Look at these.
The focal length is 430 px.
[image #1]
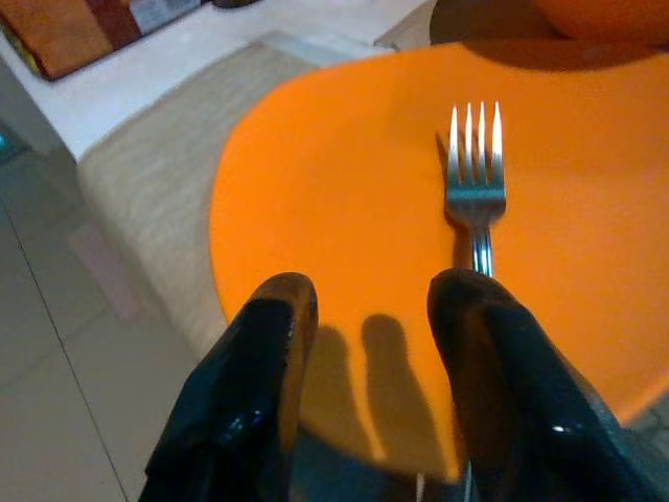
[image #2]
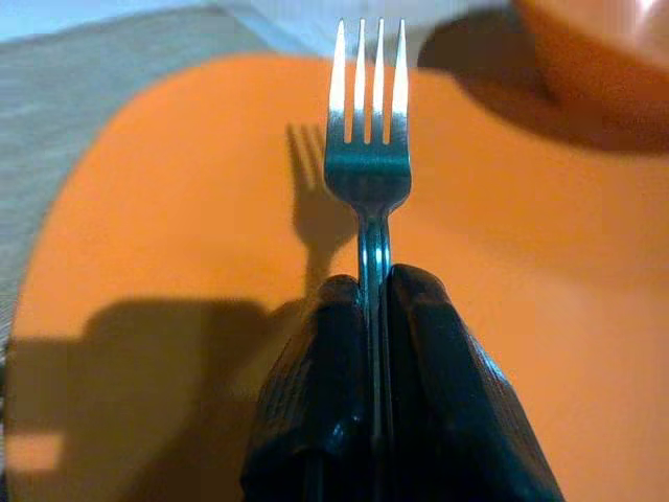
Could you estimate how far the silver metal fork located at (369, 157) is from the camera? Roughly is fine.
Relative to the camera, the silver metal fork located at (369, 157) sits at a depth of 123 millimeters.
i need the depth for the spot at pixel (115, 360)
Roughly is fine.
From the lens, the spot at pixel (115, 360) is about 109 millimeters away.
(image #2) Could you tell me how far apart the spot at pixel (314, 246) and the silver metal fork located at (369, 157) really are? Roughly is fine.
The direct distance between the spot at pixel (314, 246) and the silver metal fork located at (369, 157) works out to 35 millimeters.
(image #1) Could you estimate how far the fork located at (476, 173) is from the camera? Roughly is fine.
The distance from the camera to the fork located at (476, 173) is 182 millimeters.
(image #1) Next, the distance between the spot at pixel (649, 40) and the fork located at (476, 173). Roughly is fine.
The direct distance between the spot at pixel (649, 40) and the fork located at (476, 173) works out to 104 millimeters.
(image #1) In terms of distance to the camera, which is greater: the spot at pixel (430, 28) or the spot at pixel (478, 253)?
For the spot at pixel (430, 28) versus the spot at pixel (478, 253), the deeper object is the spot at pixel (430, 28).
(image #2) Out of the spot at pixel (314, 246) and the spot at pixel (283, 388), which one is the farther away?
Ranking the spot at pixel (314, 246) and the spot at pixel (283, 388) by depth, the farther comes out as the spot at pixel (314, 246).
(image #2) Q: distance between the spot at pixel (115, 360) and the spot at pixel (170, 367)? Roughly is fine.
The distance separating the spot at pixel (115, 360) and the spot at pixel (170, 367) is roughly 14 millimeters.
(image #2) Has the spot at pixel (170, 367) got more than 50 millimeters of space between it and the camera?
Yes
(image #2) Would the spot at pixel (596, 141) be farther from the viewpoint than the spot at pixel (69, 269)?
Yes
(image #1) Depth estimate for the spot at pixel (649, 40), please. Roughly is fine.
Judging by eye, the spot at pixel (649, 40) is 193 millimeters from the camera.
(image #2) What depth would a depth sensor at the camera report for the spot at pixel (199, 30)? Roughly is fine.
The spot at pixel (199, 30) appears at a camera distance of 247 millimeters.
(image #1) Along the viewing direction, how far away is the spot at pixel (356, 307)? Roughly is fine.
The spot at pixel (356, 307) is at a depth of 164 millimeters.
